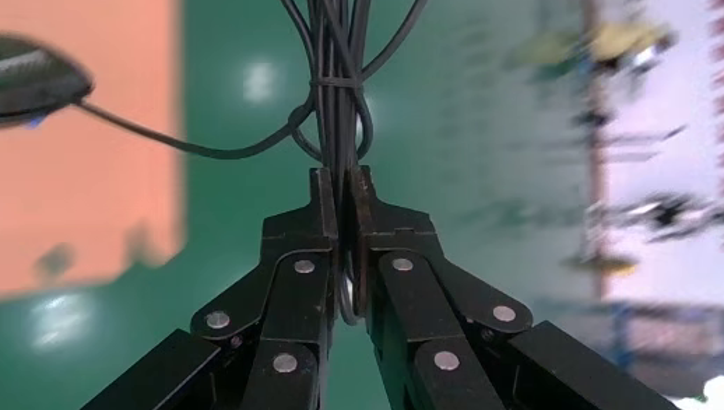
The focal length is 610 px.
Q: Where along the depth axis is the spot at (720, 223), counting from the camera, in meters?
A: 3.966 m.
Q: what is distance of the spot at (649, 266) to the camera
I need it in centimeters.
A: 411.1 cm.
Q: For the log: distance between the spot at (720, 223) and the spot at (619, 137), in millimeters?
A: 777 mm.
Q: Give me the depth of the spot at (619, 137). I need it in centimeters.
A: 413.4 cm.
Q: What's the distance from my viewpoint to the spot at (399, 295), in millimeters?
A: 106 mm.
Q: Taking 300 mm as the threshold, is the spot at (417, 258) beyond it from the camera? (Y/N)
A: N.
